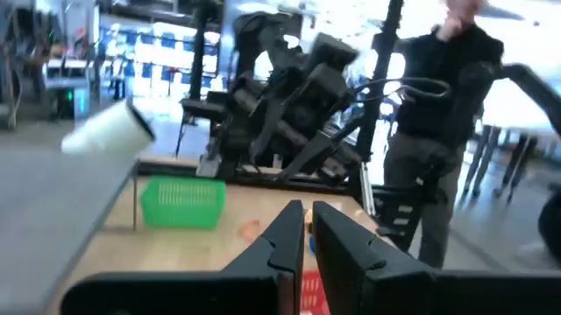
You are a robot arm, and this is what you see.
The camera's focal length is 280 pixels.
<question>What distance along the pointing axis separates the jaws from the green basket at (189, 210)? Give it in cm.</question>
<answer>About 35.4 centimeters.</answer>
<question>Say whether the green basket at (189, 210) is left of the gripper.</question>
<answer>Yep.</answer>
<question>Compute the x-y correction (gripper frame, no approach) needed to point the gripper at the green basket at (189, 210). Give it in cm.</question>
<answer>Left by 18.0 centimeters and down by 20.5 centimeters.</answer>
